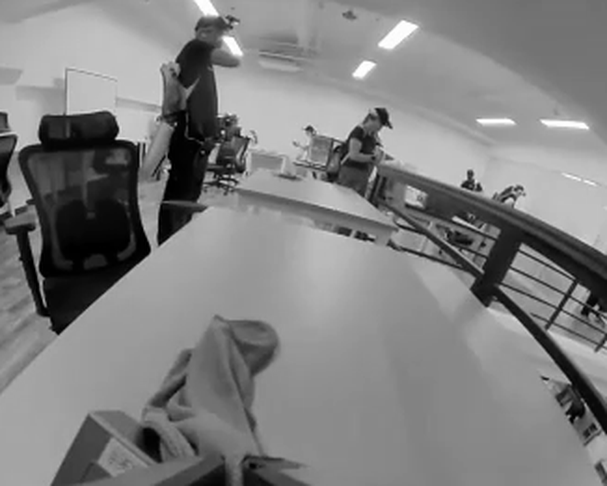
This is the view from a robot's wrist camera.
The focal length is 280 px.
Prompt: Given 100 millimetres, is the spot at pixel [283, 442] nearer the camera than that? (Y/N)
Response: N

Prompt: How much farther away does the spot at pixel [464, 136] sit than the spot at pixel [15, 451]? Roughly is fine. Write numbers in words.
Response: Five thousand eight hundred thirty-one millimetres

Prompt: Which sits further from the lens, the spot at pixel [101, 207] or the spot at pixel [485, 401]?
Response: The spot at pixel [101, 207]

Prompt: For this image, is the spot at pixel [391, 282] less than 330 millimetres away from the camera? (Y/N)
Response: N

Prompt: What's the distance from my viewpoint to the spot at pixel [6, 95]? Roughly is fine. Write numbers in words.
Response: One thousand eight hundred ninety-one millimetres

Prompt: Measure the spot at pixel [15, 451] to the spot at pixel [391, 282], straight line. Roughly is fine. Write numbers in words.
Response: Seven hundred twelve millimetres

